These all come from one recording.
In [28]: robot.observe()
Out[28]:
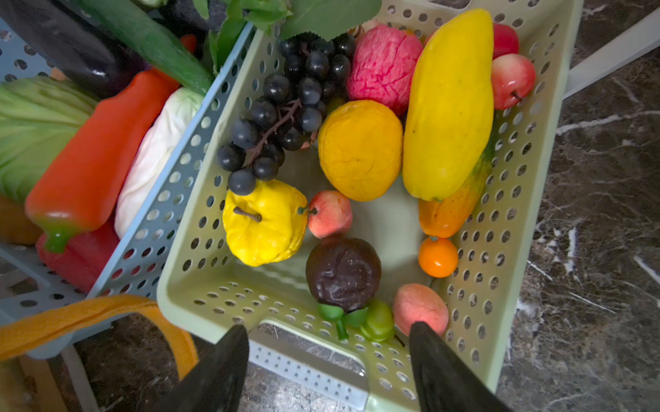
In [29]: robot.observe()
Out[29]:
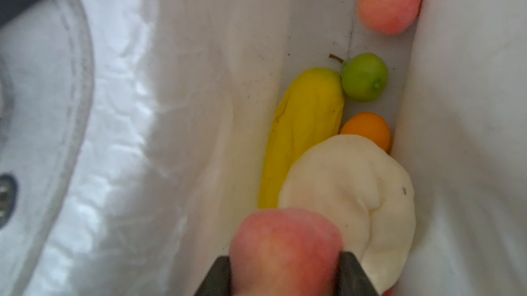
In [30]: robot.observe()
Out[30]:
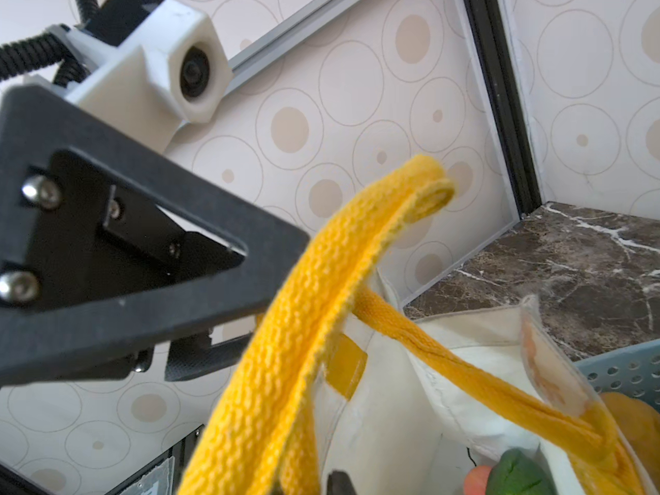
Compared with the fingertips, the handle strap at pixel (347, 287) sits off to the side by 1.0 centimetres right.
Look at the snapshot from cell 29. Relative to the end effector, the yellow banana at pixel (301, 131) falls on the right.
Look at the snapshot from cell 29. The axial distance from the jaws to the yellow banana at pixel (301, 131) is 9.2 centimetres.
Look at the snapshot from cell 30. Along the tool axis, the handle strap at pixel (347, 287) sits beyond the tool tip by 0.6 centimetres.
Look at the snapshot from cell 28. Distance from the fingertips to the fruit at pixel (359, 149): 11.0 centimetres.
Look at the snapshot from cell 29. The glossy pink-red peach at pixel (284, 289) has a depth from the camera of 7.8 centimetres.
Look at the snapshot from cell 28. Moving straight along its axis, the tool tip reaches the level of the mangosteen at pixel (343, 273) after 6.5 centimetres.
